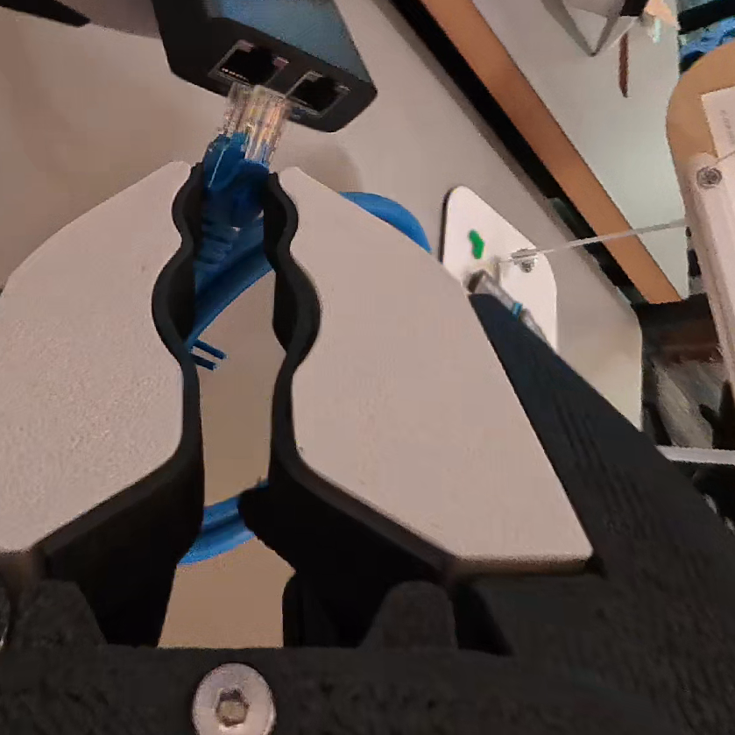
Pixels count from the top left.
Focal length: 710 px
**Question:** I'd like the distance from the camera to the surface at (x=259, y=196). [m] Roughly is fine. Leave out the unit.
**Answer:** 0.13

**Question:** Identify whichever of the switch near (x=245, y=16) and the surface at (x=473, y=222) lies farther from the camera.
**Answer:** surface at (x=473, y=222)

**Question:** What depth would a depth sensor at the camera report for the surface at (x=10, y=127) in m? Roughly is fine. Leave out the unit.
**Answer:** 0.26

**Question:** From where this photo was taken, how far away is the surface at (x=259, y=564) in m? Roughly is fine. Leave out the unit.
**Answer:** 0.36

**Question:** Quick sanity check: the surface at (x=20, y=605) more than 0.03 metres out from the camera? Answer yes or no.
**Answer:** Yes.

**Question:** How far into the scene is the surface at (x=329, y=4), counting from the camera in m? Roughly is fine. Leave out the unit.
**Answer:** 0.16

